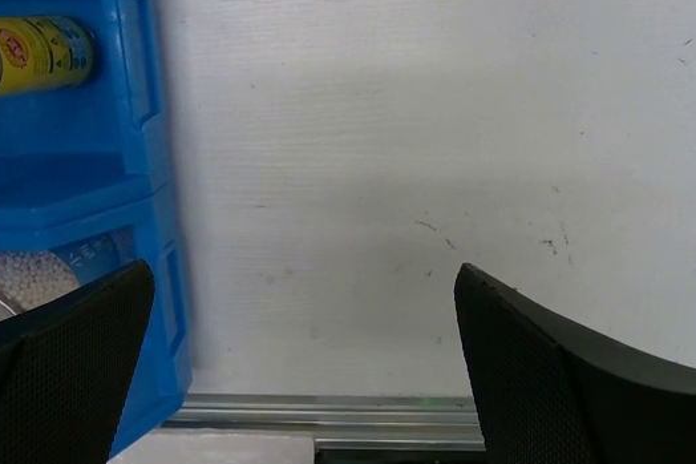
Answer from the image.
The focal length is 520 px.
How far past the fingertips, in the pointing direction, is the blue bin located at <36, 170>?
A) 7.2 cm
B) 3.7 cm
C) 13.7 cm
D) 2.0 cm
C) 13.7 cm
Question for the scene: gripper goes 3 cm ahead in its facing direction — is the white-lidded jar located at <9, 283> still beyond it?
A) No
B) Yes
B) Yes
